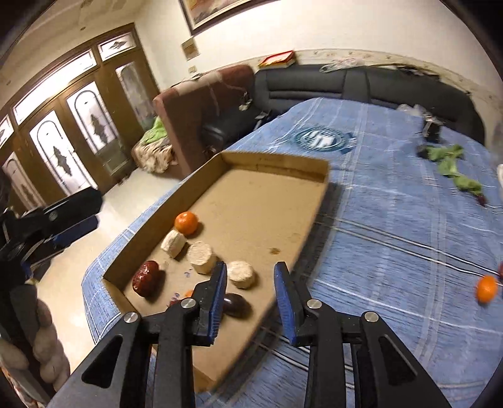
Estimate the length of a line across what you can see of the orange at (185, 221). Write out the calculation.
Actual span ≈ 3.2 cm
Endpoints: (178, 214), (195, 231)
Span in pixels = sqrt((195 - 178)^2 + (231 - 214)^2) = 24 px
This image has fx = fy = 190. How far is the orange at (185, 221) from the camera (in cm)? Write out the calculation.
Distance from the camera = focal length * actual span / span in pixels = 190 * 3.2 / 24 = 25.3 cm
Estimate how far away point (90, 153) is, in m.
2.143
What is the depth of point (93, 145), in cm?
215.7
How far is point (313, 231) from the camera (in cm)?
22.2
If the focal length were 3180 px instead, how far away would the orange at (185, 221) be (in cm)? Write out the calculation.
Distance from the camera = focal length * actual span / span in pixels = 3180 * 3.2 / 24 = 424.0 cm
